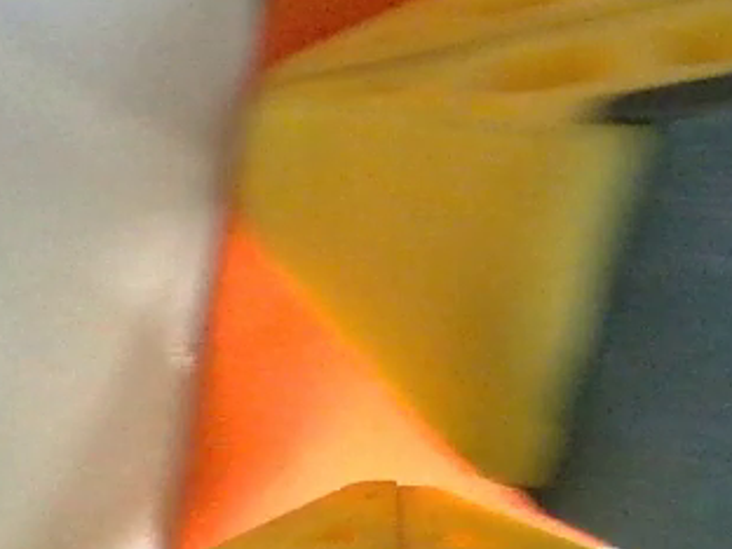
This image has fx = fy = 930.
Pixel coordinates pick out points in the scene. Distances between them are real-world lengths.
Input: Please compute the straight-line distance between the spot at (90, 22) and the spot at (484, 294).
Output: Approximately 4.2 cm.
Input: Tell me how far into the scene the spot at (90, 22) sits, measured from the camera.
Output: It's 8.0 cm away.
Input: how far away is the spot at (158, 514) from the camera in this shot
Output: Approximately 10.0 cm.
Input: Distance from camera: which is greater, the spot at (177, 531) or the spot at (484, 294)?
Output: The more distant is the spot at (177, 531).
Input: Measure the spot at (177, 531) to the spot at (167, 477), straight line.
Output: My estimate is 0.7 cm.
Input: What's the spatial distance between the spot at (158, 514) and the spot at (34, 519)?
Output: I get 1.4 cm.
